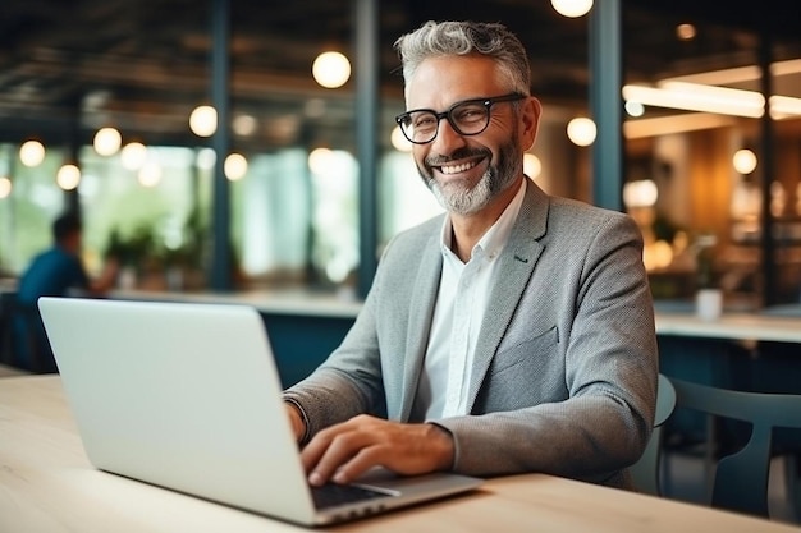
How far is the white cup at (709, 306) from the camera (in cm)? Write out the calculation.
Endpoints: (708, 288), (708, 320)
Physical size ~ 13.3 cm
Size in the image = 320 - 288 = 32 px
Focal length ~ 1020 px
Distance from the camera = focal length * physical size / size in the image = 1020 * 13.3 / 32 = 423.9 cm
